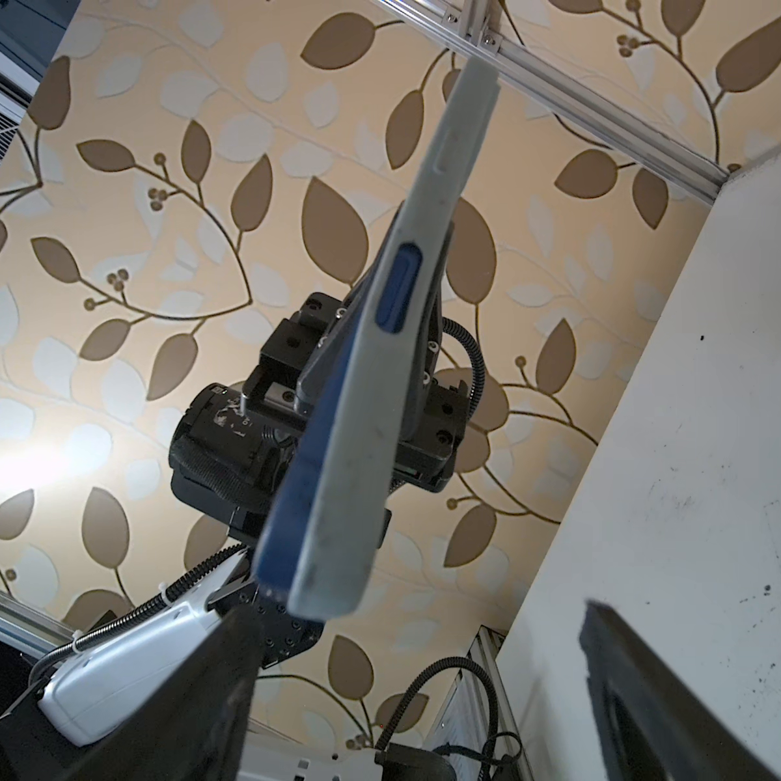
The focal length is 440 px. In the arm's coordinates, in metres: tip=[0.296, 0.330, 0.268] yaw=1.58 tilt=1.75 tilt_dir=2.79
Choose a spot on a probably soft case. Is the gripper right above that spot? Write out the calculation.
Probably soft case: at (355, 474)
Spot straight below the gripper: right of the image
Gap right in the image ≈ 0.030 m (measured parallel to the ground, though from here the point appears left of the landing spot)
Gap up in the image ≈ -0.022 m
Image right, in the arm's axes = (cos(yaw), sin(yaw)) = (cos(1.58), sin(1.58)) = (-0.009, 1.000)
Image up, in the arm's axes = (-sin(yaw), cos(yaw)) = (-1.000, -0.009)
Move = gap right × image right + gap up × image up = 0.030 × (-0.009, 1.000) + (-0.022) × (-1.000, -0.009) = (0.022, 0.030) m
Goal = tip + move = (0.296, 0.330) + (0.022, 0.030) = (0.318, 0.360) m
Length of the move = √(0.022² + 0.030²) = 0.037 m
Lined up (within 0.02 m)? 0.037 ≥ 0.02, so no
